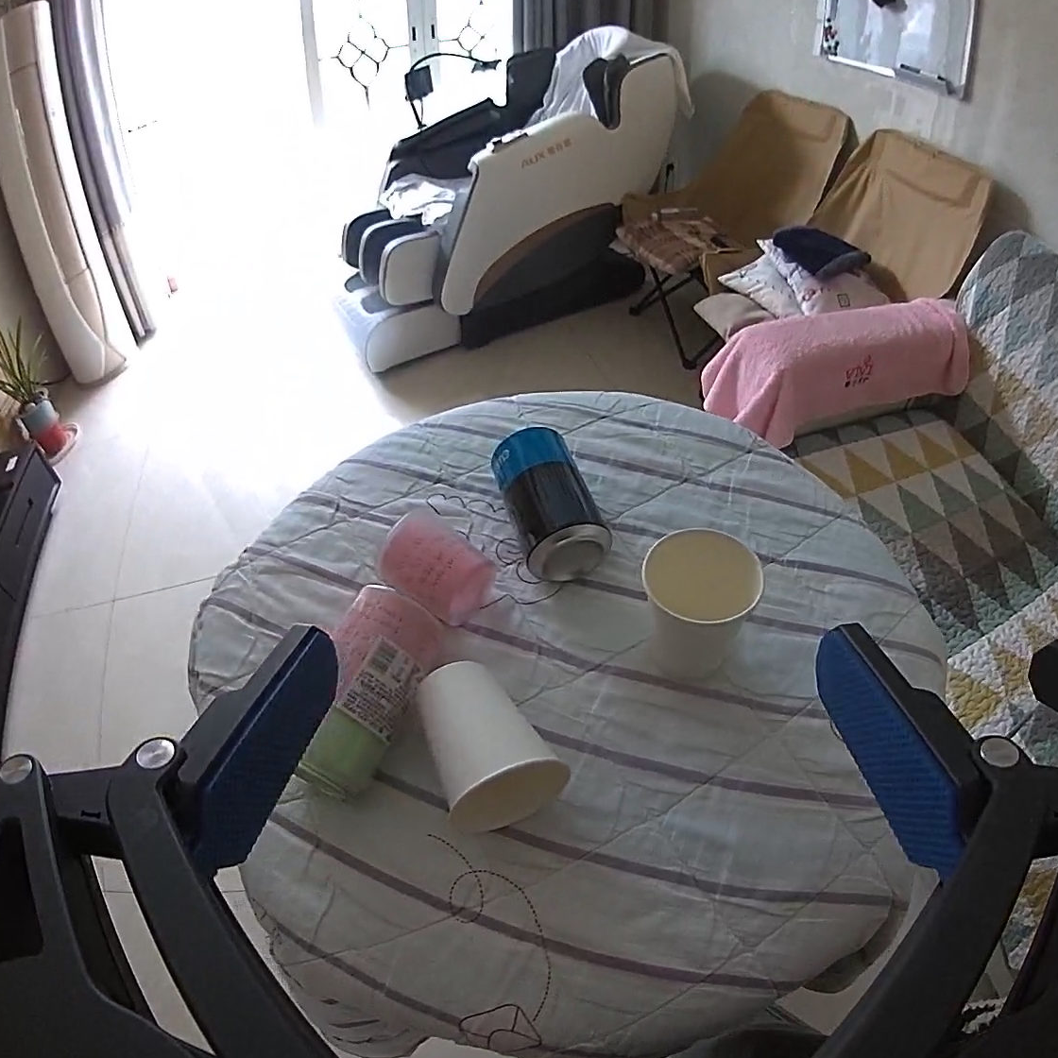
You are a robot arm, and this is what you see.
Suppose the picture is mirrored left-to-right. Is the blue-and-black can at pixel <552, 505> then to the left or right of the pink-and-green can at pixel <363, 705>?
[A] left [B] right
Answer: A
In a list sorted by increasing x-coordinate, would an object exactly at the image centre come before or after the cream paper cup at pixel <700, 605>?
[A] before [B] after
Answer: A
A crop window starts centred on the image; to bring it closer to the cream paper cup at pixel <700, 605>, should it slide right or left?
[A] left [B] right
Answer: B
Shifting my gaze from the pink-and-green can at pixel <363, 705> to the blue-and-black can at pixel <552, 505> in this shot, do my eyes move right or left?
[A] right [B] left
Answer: A
